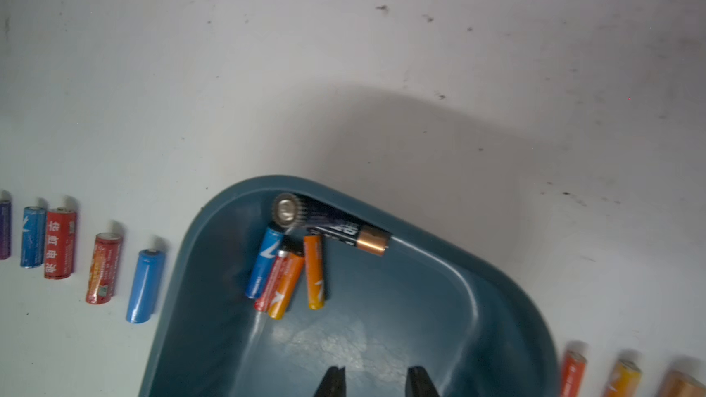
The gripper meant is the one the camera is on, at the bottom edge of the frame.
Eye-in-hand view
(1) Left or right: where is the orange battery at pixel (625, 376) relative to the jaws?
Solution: Hmm, right.
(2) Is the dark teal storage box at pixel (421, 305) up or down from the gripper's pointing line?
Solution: Go down.
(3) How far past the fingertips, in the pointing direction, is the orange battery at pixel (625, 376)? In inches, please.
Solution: 1.6 in.
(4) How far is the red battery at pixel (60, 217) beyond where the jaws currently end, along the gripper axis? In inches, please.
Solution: 4.4 in from the fingertips.
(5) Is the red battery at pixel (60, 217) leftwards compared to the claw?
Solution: yes
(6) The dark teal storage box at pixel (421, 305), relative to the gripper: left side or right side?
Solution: Right, I think.
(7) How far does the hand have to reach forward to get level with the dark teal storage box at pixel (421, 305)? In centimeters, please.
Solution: I'd say 7.1 cm.
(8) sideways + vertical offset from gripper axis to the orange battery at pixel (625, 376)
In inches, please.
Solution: Go 5.6 in right and 2.0 in down.
